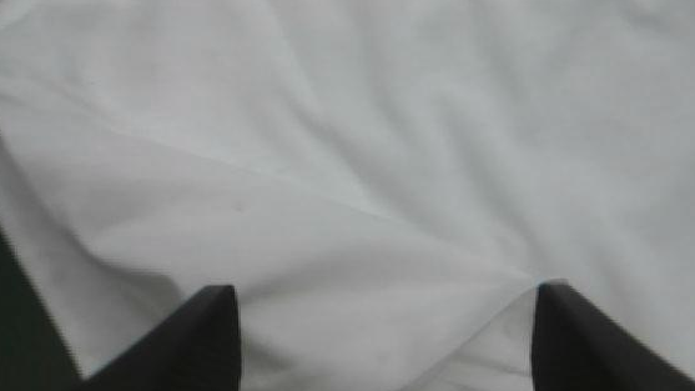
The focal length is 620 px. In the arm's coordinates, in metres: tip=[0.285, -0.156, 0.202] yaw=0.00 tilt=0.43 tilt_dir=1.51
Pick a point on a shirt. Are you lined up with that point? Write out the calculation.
Shirt: at (402, 123)
Going straight down, the gripper lands at: (383, 271)
Error right in the picture ≈ 0.010 m
Error up in the picture ≈ 0.056 m
Picture right, in the arm's axes = (cos(yaw), sin(yaw)) = (cos(0.00), sin(0.00)) = (1.000, 0.000)
Picture up, in the arm's axes = (-sin(yaw), cos(yaw)) = (0.000, 1.000)
Move = error right · picture right + error up · picture up = 0.010 · (1.000, 0.000) + 0.056 · (0.000, 1.000) = (0.010, 0.056) m
New position = tip + move = (0.285, -0.156) + (0.010, 0.056) = (0.295, -0.100) m
Length of the move = √(0.010² + 0.056²) = 0.057 m
Lined up (within 0.02 m)? 0.057 ≥ 0.02, so no
